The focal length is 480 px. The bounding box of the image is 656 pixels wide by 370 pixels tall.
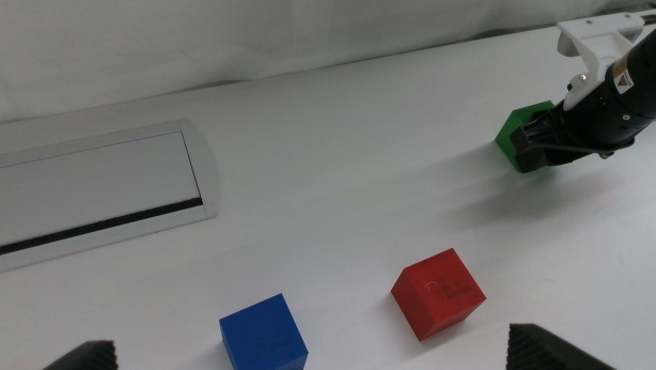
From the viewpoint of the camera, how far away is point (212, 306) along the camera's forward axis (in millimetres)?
403

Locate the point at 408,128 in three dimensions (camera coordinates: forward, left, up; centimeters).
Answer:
(50.0, -8.3, 5.8)

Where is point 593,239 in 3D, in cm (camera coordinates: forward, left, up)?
(44.5, -24.5, -5.0)

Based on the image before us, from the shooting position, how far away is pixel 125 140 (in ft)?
1.57

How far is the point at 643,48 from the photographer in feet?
1.10

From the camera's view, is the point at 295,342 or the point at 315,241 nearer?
the point at 295,342

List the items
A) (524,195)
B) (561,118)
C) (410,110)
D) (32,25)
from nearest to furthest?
1. (32,25)
2. (561,118)
3. (524,195)
4. (410,110)

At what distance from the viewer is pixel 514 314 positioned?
1.335 feet

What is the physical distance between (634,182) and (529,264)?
0.493 feet

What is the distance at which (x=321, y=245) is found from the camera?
1.419 feet

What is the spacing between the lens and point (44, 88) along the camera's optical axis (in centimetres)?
45.0

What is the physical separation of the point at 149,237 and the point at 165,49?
0.17 metres

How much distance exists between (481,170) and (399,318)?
173mm

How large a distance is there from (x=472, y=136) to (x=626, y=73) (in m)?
0.16

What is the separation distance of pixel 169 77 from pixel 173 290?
0.21 meters

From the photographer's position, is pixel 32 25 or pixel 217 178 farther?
pixel 217 178

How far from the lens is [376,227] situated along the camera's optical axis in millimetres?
443

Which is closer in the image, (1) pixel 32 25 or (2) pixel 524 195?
(1) pixel 32 25

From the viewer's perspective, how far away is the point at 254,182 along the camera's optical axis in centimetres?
46.3

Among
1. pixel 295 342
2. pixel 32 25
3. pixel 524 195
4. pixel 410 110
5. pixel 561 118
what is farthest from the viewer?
pixel 410 110

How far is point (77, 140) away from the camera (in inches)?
18.72

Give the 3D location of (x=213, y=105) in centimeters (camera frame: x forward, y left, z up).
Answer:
(50.7, 12.0, 8.3)

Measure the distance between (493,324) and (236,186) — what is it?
258 mm
